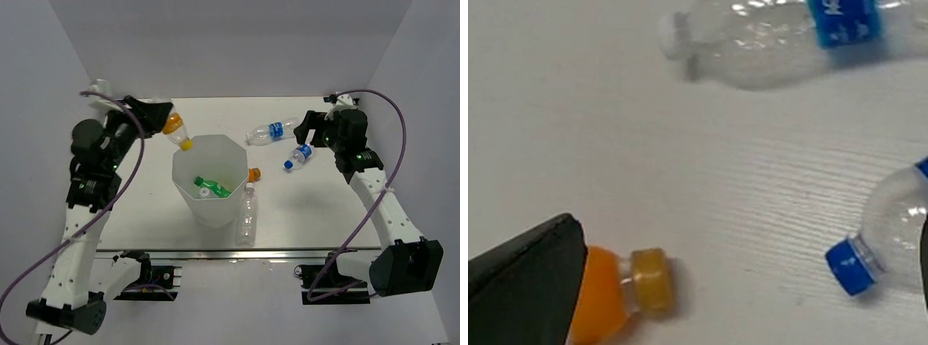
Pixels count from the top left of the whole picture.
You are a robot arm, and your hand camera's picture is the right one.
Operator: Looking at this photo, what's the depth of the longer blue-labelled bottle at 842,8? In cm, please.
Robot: 37.1
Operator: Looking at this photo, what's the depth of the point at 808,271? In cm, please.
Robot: 38.9
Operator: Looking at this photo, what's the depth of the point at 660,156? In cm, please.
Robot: 45.0
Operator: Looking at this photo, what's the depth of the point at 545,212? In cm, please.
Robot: 47.4
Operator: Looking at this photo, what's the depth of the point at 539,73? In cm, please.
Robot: 51.1
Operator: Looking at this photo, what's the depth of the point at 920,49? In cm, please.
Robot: 39.9
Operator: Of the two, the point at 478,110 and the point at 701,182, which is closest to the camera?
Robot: point at 701,182
